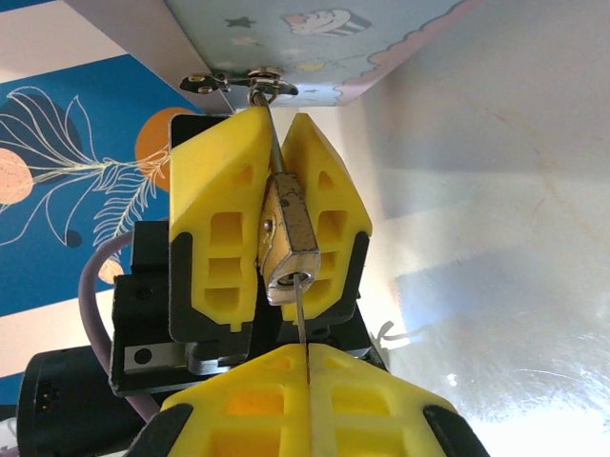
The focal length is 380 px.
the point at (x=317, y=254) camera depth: 9 centimetres
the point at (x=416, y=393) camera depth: 7 centimetres
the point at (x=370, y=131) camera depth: 26 centimetres
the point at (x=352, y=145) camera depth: 32 centimetres
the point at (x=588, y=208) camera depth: 9 centimetres
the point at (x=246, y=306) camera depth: 11 centimetres
